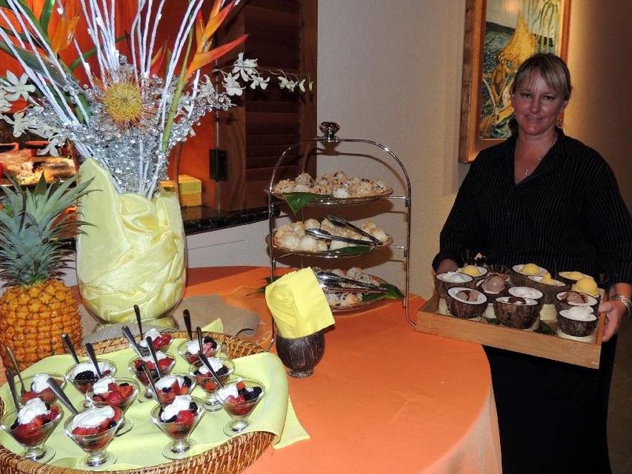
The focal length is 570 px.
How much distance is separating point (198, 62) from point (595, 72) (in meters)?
5.10

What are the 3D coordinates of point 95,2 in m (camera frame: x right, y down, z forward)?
(-0.48, -0.52, 1.26)

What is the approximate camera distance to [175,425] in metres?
0.87

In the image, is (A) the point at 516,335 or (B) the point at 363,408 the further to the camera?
(A) the point at 516,335

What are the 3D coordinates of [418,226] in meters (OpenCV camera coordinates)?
(0.66, -0.07, 3.67)

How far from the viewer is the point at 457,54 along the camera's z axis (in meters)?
3.70

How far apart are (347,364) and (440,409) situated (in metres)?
0.26

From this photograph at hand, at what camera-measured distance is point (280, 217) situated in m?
2.83

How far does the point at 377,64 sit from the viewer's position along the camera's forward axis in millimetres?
3149

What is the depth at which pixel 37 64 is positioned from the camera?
1.24 meters

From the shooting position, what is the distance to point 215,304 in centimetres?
166

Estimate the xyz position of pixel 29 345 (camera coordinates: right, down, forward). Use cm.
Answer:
(-59, 22, 119)

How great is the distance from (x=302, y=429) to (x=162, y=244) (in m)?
0.55

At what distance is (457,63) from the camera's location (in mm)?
3715

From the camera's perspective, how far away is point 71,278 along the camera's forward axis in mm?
2220

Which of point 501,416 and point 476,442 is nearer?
point 476,442

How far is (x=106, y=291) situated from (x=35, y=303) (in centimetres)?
15

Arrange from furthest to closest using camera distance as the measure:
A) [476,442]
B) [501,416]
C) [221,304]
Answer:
[501,416] > [221,304] > [476,442]

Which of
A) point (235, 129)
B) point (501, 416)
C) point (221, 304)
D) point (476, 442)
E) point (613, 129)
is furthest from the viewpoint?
point (613, 129)

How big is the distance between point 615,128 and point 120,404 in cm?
604

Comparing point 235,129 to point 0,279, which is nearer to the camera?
point 0,279

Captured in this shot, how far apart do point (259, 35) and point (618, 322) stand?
1.77 m

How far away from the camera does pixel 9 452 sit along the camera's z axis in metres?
0.82
